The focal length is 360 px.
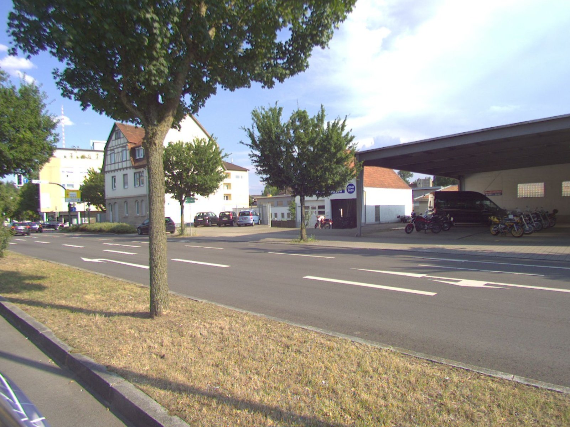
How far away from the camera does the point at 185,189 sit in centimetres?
2905

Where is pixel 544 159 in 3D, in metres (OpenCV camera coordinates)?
(18.04, -3.61, 24.36)

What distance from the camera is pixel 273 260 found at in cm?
1187

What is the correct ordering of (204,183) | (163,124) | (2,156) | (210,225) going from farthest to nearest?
(210,225)
(204,183)
(2,156)
(163,124)

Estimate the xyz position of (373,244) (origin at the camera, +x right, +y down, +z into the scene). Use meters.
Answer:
(4.16, 1.44, 16.59)

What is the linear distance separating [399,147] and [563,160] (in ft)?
55.0

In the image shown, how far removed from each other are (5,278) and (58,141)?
6335mm

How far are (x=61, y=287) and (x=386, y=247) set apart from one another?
12164 mm

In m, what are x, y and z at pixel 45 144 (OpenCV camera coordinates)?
(-7.81, -2.20, 11.72)

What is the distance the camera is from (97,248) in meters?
18.6

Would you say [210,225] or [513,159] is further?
[210,225]

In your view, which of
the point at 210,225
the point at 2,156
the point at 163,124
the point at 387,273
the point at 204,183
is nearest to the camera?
the point at 163,124

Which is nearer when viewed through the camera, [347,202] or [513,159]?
[513,159]

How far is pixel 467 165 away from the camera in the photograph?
27628 millimetres

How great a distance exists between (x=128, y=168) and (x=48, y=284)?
34.5m

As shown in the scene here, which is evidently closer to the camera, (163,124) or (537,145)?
(163,124)

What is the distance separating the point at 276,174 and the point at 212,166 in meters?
8.27

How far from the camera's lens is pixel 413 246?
15.6 meters

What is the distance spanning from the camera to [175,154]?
82.5ft

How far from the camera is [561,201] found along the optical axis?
2969 centimetres

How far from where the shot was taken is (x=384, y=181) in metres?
37.0

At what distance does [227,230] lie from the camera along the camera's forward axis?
32670mm

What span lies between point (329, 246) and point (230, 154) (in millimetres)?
13370
